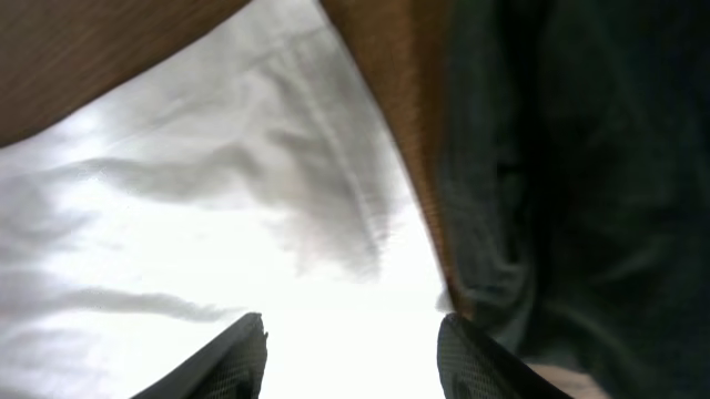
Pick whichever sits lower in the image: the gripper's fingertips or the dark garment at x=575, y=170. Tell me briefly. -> The gripper's fingertips are lower in the image.
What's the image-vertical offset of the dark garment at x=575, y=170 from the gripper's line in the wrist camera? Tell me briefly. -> A correction of 32 mm up.
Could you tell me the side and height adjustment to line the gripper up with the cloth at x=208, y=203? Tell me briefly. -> Adjust 66 mm left and 1 mm up.
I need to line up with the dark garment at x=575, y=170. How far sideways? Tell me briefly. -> 71 mm right, approximately.
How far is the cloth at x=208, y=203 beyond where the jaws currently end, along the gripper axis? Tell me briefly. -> The cloth at x=208, y=203 is 75 mm ahead.
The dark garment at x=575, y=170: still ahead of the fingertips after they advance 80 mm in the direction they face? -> no
